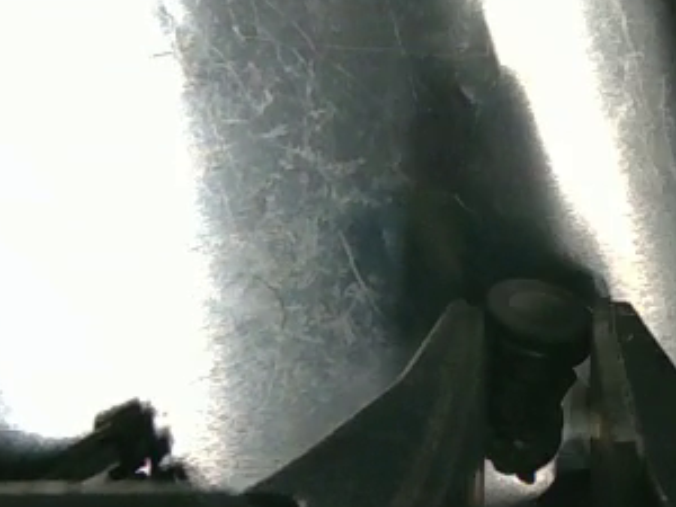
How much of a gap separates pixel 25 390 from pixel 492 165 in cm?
7.7

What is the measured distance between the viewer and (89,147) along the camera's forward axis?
14.9 cm

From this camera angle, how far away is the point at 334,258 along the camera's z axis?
15.2 cm

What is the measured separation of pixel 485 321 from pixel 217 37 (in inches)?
2.21

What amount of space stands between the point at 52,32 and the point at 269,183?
0.04 m

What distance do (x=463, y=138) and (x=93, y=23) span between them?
54 mm

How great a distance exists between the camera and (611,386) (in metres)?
0.11

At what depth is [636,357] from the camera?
0.11 metres

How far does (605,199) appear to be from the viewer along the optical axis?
0.486 ft

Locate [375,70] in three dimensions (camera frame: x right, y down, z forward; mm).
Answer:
(6, -27, 144)

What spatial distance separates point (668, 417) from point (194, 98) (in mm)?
85

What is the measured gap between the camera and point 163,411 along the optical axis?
16.0cm

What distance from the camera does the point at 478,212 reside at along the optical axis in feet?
0.49

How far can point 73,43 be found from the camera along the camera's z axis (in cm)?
14.5

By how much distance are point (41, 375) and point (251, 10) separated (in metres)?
0.06

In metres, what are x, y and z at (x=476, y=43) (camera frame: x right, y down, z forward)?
(0.021, -0.031, 0.143)

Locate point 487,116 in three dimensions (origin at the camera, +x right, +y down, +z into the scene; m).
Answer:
(0.023, -0.021, 0.145)

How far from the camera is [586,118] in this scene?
0.475 ft
